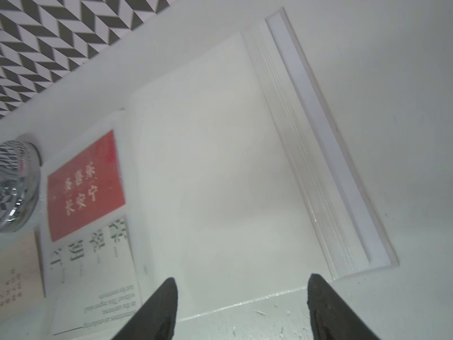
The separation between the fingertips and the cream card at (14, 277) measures 41 cm.
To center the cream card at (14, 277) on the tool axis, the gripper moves 34 cm left and 18 cm down.
